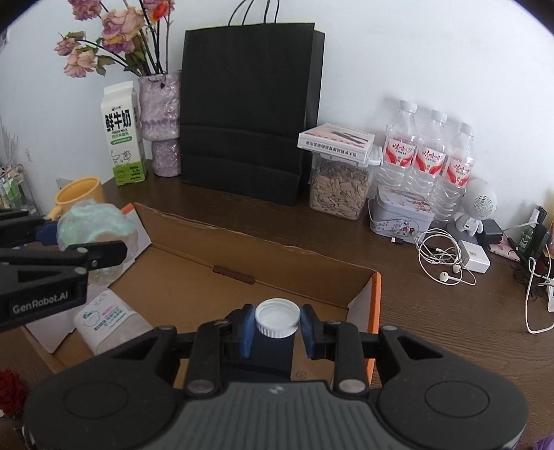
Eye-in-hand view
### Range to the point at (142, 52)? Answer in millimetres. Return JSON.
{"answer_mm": 331}

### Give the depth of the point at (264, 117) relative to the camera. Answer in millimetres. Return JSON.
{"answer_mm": 387}

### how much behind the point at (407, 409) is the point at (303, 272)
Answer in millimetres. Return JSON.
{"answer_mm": 240}

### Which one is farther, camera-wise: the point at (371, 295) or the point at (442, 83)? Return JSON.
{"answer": "point at (442, 83)"}

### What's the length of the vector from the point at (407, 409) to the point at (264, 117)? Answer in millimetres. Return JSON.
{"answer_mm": 431}

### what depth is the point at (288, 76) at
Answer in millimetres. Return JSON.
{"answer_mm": 331}

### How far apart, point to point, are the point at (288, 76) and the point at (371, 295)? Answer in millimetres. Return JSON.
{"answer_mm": 333}

